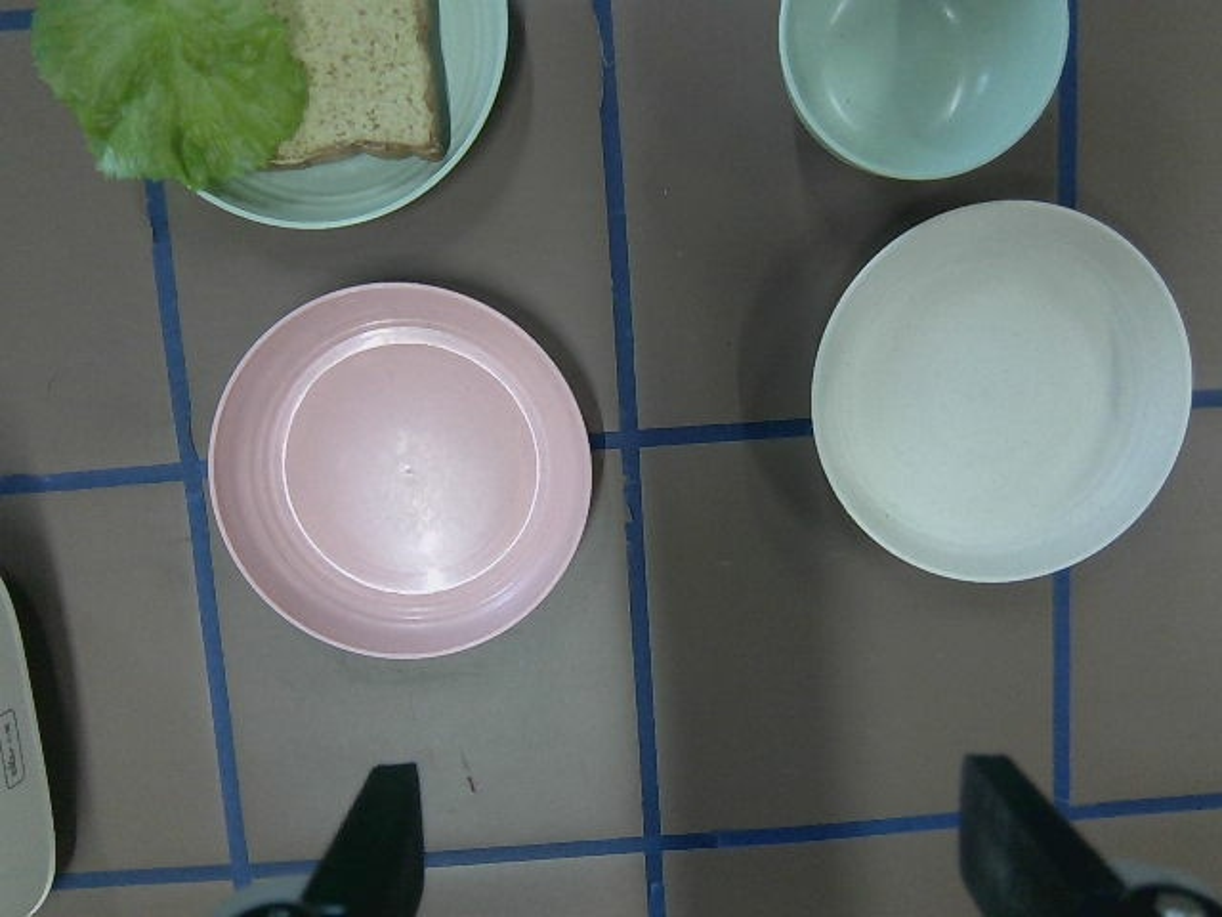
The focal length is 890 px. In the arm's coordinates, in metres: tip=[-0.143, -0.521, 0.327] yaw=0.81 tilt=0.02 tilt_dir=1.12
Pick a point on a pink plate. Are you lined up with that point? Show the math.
Pink plate: at (401, 449)
Where the gripper would land: (630, 500)
Offset right in the picture ≈ -0.127 m
Offset up in the picture ≈ 0.031 m
Picture right, in the arm's axes = (cos(yaw), sin(yaw)) = (cos(0.81), sin(0.81)) = (0.689, 0.724)
Picture up, in the arm's axes = (-sin(yaw), cos(yaw)) = (-0.724, 0.689)
Move = offset right · picture right + offset up · picture up = -0.127 · (0.689, 0.724) + 0.031 · (-0.724, 0.689) = (-0.110, -0.071) m
Target = tip + move = (-0.143, -0.521) + (-0.110, -0.071) = (-0.253, -0.592) m
Length of the move = √((-0.110)² + (-0.071)²) = 0.131 m
Lined up (within 0.02 m)? 0.131 ≥ 0.02, so no
